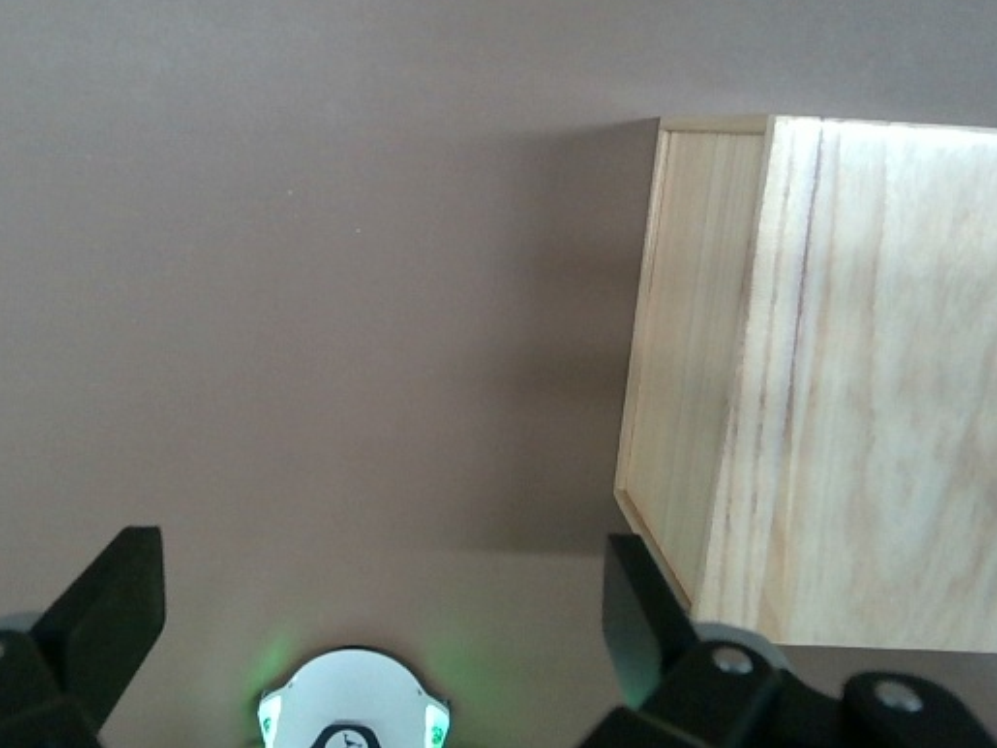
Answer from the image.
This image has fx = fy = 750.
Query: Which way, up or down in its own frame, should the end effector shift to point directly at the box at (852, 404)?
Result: Go down.
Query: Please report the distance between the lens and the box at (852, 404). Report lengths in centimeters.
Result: It's about 46.2 cm away.
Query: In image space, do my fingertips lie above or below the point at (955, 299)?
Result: In the frame, the fingertips are below the point at (955, 299).
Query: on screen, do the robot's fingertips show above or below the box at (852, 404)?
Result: In the 2D image, the robot's fingertips are below the box at (852, 404).
